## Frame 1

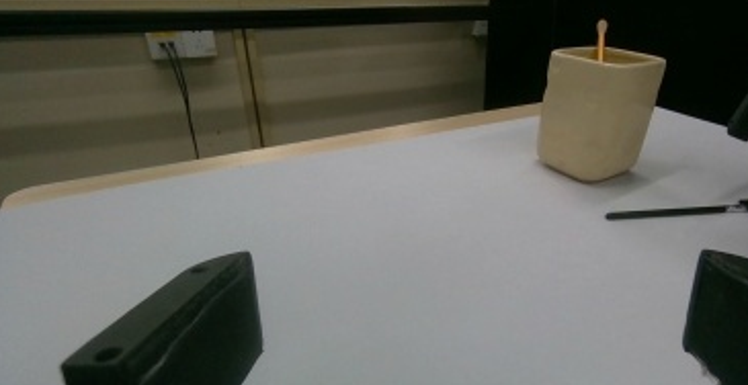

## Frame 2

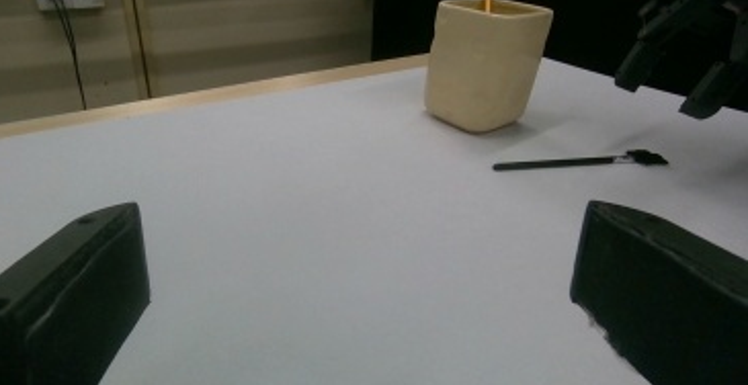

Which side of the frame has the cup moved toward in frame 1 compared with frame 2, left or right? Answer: right
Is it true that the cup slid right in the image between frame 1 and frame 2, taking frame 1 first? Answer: no
